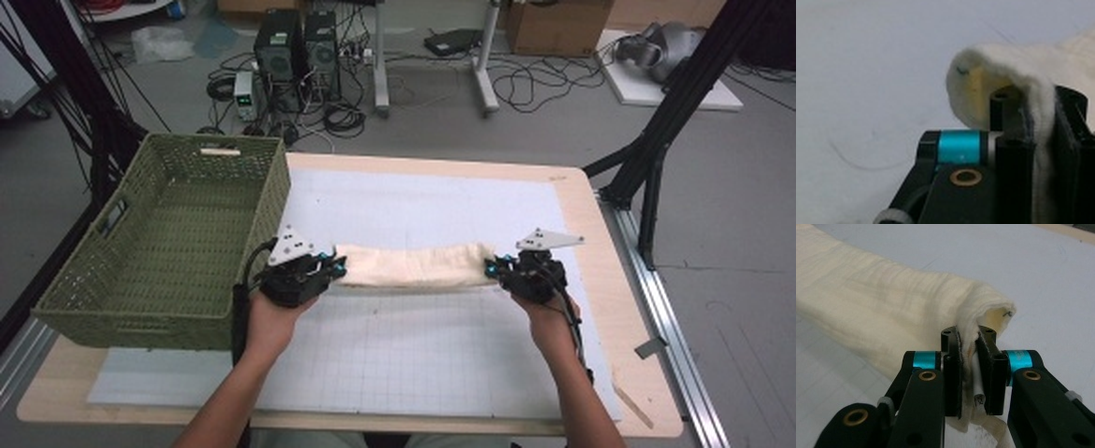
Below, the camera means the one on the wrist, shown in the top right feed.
From this vantage point, how far off is pixel (1011, 83) (centimetres)? Digits only.
10.5

how far away is pixel (835, 37) from the camera in this shot
In centimetres, please. Digits only.
29.4

Which is closest to the camera between pixel (842, 132) and pixel (1041, 21)?
pixel (842, 132)

